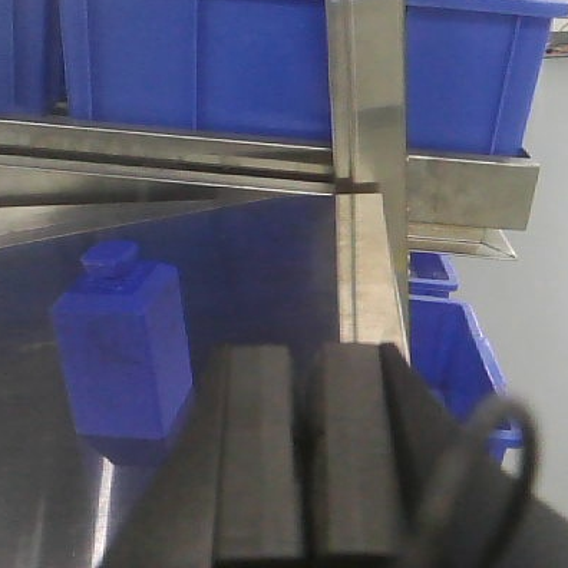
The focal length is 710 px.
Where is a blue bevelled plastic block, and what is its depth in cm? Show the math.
Location: (119, 320)
Edges: (107, 241), (136, 440)
Size in the image = sqrt((136 - 107)**2 + (440 - 241)**2) = 201 px
Physical size ~ 9.4 cm
Depth = focal length * physical size / size in the image = 710 * 9.4 / 201 = 33.2 cm
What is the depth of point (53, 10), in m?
0.711
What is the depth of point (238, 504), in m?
0.078
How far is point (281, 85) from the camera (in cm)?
65.8
